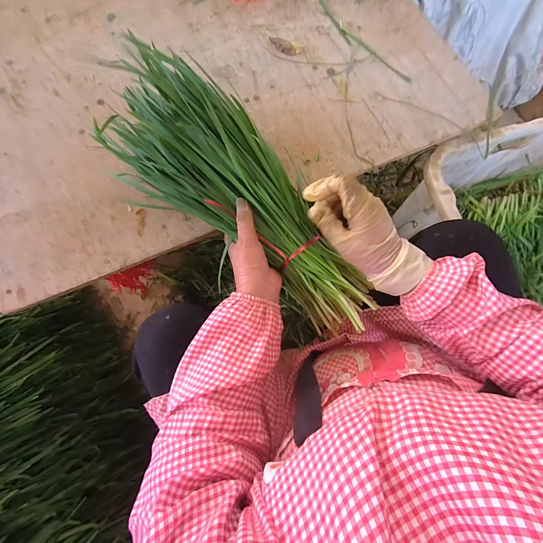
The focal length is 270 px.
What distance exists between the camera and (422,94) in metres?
0.51

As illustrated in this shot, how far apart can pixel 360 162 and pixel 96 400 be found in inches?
27.67

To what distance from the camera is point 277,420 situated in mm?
330

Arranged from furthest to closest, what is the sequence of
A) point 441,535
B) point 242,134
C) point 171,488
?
1. point 242,134
2. point 171,488
3. point 441,535

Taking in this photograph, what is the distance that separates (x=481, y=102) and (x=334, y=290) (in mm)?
483

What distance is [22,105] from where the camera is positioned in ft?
1.59

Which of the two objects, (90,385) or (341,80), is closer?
(341,80)

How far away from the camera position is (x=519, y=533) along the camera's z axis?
12.1 cm

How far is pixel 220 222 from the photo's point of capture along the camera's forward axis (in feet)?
1.14

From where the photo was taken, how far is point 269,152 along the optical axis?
34.9 centimetres

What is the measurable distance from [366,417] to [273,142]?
1.452ft

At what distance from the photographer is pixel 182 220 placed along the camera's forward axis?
1.449 feet

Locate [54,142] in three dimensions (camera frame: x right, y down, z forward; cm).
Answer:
(-37.3, -22.2, 46.5)

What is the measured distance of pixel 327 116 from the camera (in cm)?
49.7

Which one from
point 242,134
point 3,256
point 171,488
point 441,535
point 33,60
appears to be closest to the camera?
point 441,535

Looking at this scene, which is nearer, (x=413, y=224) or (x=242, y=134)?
(x=242, y=134)

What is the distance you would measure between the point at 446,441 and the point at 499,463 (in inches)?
0.97

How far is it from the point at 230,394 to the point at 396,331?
263mm

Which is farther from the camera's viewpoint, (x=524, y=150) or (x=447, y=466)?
(x=524, y=150)

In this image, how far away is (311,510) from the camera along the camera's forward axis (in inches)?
6.52

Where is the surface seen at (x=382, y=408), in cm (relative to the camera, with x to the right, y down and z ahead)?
(8.3, 10.3, 20.3)

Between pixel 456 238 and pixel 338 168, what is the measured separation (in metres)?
0.21

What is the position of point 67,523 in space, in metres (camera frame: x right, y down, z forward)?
(-0.303, 0.375, 0.402)
